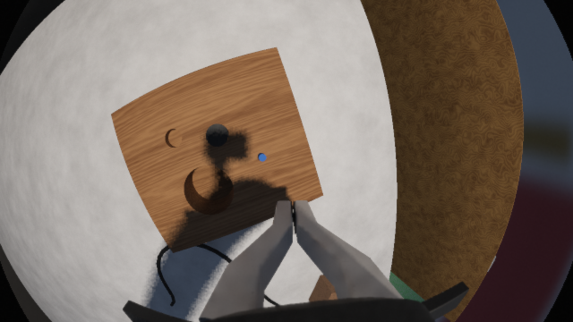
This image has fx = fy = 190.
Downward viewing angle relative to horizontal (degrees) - 72 deg
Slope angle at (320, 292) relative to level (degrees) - 90 deg
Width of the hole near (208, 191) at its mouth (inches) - 2 in
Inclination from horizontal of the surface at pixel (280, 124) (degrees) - 0 deg
